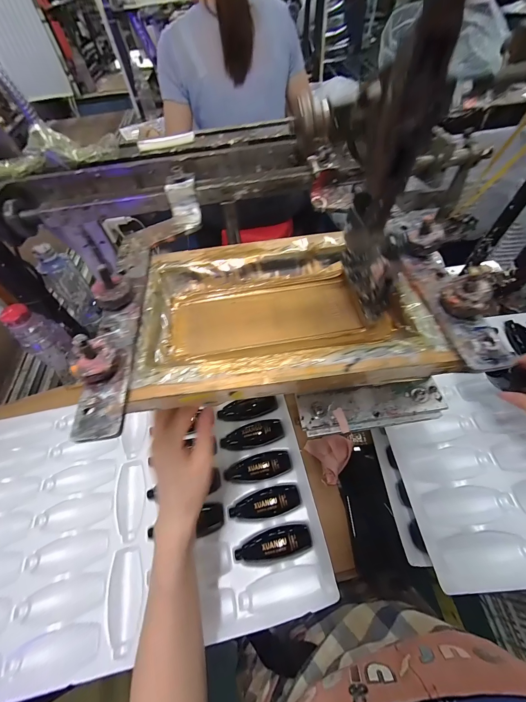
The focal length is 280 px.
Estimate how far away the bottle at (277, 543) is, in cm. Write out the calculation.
Endpoints: (234, 556), (310, 534)
Actual span ≈ 10.6 cm
Span in pixels = √((310 - 234)² + (556 - 534)²) = 79 px
Depth = focal length · actual span / span in pixels = 280 · 10.6 / 79 = 37.6 cm
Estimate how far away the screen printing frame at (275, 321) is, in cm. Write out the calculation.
Endpoints: (128, 401), (464, 363)
Actual span ≈ 29.7 cm
Span in pixels = √((464 - 128)² + (401 - 363)²) = 338 px
Depth = focal length · actual span / span in pixels = 280 · 29.7 / 338 = 24.6 cm
